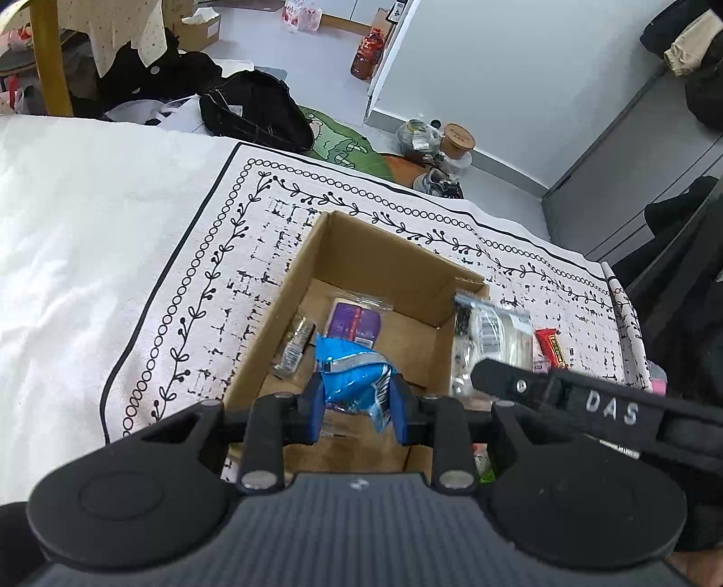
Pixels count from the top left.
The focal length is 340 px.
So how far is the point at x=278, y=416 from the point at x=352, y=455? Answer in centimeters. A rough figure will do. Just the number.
21
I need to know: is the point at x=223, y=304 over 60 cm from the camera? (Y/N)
N
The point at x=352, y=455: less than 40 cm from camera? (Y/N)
Y
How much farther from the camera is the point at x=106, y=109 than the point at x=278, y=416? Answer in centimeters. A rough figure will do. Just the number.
73
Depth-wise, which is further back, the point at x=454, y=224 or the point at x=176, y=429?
point at x=454, y=224
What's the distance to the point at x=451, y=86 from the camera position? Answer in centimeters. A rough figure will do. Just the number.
108
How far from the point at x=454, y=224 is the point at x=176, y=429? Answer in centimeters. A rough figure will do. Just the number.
42
